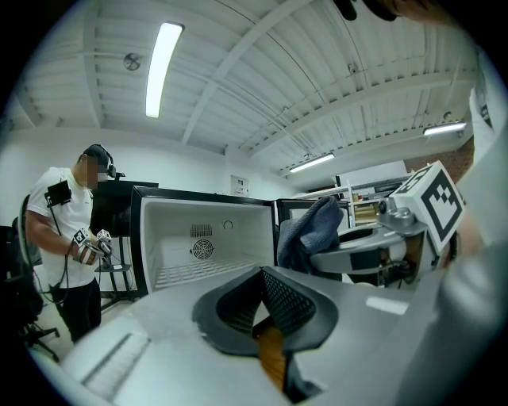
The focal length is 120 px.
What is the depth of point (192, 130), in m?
1.94
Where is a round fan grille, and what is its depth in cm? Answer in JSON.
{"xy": [203, 248], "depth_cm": 44.0}
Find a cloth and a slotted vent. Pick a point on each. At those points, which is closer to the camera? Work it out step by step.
Cloth: pixel (305, 235), depth ≈ 11.8 cm
Slotted vent: pixel (198, 230), depth ≈ 44.8 cm
Comparison: 11.8 < 44.8
Closer: cloth
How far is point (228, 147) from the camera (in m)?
2.58
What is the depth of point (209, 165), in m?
2.42
